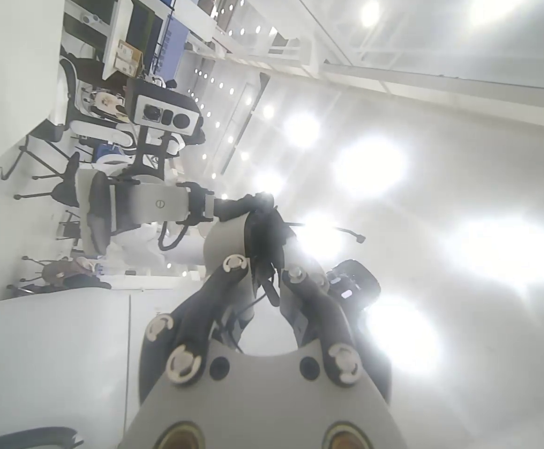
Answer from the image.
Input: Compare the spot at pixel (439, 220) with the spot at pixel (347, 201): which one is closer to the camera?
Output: The spot at pixel (439, 220)
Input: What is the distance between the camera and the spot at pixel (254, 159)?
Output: 5.84 m
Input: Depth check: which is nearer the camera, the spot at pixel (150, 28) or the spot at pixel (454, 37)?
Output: The spot at pixel (150, 28)
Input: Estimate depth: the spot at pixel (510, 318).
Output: 2.46 m
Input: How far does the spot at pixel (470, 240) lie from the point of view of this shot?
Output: 2.65 m
